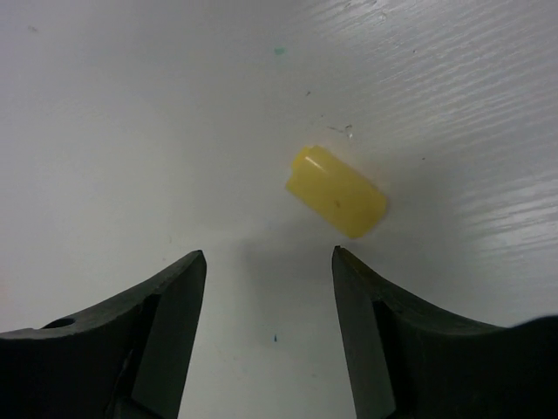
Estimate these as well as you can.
The longest measurement of the short yellow cap @ <337, 191> is around 4.8 centimetres.
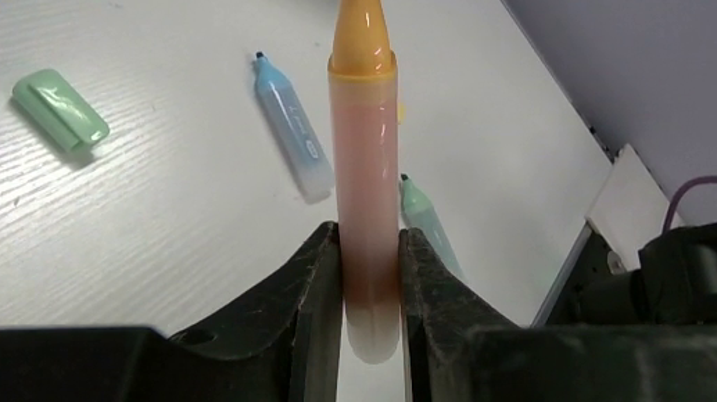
The longest measurement of the green cap @ <60, 108> is around 4.4 centimetres.
